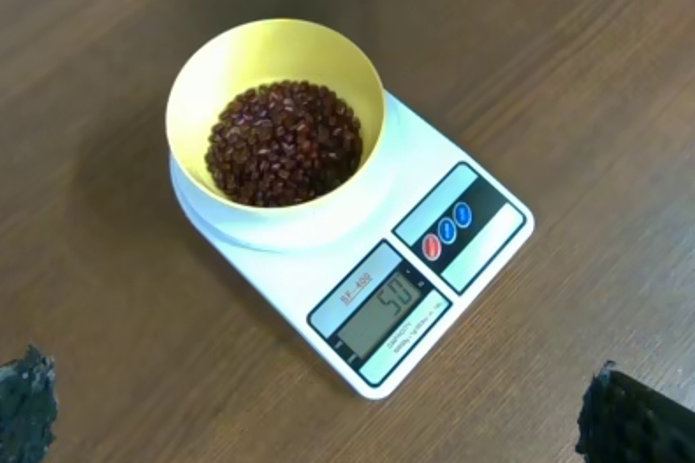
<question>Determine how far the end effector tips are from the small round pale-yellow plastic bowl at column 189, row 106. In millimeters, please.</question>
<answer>About 258 mm straight-line.</answer>
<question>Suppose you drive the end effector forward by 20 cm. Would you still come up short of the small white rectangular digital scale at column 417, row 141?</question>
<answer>Yes</answer>
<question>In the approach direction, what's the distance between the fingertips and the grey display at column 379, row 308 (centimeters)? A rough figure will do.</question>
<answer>Estimated 20 cm.</answer>
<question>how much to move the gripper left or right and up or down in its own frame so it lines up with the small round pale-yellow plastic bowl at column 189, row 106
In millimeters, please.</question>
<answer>Aligning the claw with the small round pale-yellow plastic bowl at column 189, row 106 in the end effector's frame takes 78 mm left and 26 mm down.</answer>
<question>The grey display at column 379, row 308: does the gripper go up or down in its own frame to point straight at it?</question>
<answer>In the gripper's frame, pointing straight at the grey display at column 379, row 308 requires the gripper to move down.</answer>
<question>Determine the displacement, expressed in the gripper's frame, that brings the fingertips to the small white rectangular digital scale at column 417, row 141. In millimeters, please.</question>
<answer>Move 59 mm right, 59 mm down and 276 mm forward.</answer>
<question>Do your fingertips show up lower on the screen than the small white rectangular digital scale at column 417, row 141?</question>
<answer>Yes.</answer>
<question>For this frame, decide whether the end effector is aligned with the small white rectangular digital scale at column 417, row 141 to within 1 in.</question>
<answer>No</answer>
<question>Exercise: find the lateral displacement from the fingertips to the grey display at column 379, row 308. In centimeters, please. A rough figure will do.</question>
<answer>From here, 3 cm right.</answer>
